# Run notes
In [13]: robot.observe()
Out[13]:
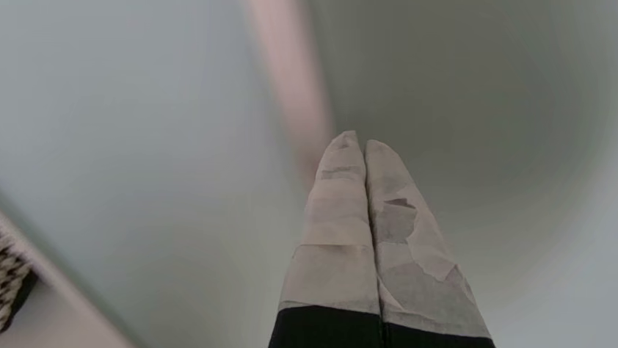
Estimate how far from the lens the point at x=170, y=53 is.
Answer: 6.7 inches.
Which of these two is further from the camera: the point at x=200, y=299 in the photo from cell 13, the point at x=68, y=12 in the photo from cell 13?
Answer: That would be the point at x=200, y=299 in the photo from cell 13.
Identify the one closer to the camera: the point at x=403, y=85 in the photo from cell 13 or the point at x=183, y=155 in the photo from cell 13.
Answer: That would be the point at x=403, y=85 in the photo from cell 13.
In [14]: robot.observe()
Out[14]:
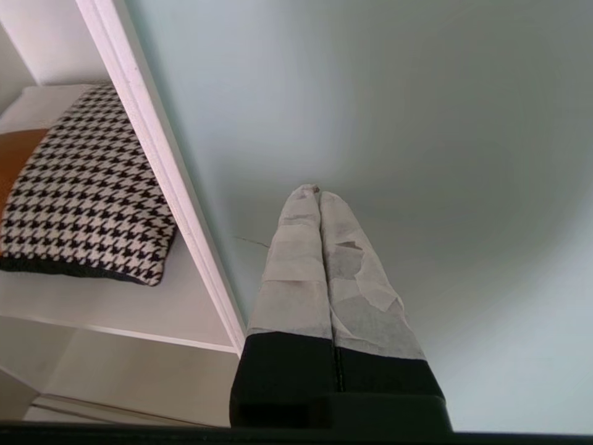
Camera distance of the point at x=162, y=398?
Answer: That's 34.4 inches.
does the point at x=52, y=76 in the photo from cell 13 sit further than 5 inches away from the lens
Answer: Yes.
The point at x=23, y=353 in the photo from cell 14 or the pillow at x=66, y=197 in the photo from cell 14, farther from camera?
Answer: The point at x=23, y=353 in the photo from cell 14 sits farther back.
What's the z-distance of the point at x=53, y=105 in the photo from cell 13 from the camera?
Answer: Looks like 7.4 inches.
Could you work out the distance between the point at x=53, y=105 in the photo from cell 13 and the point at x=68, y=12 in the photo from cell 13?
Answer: Looks like 1.7 inches.
